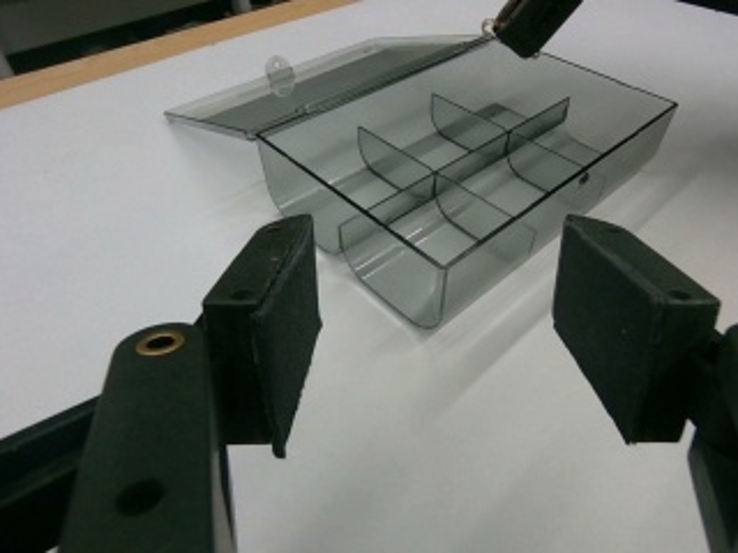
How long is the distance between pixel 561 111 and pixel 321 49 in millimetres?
217

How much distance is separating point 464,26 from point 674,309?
0.45 meters

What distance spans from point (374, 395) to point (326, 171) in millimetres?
140

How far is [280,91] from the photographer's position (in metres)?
0.36

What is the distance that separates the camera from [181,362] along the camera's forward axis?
71mm

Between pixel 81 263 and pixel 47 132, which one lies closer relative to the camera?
pixel 81 263

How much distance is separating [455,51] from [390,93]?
5.5 centimetres

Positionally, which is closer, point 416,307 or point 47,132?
point 416,307

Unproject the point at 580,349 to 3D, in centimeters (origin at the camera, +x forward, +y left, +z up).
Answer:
(10.0, -4.3, -1.5)

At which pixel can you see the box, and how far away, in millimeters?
[457,173], 261 millimeters

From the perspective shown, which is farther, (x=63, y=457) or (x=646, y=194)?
(x=646, y=194)

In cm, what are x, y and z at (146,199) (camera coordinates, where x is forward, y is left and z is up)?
(28.3, 12.1, 4.2)

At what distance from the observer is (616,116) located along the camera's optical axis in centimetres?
27.9

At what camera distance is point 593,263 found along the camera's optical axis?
0.304 ft

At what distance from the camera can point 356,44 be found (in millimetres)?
415

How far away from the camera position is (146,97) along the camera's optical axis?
0.36 m

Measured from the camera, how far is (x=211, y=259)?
248mm

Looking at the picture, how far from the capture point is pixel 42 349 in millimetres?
215
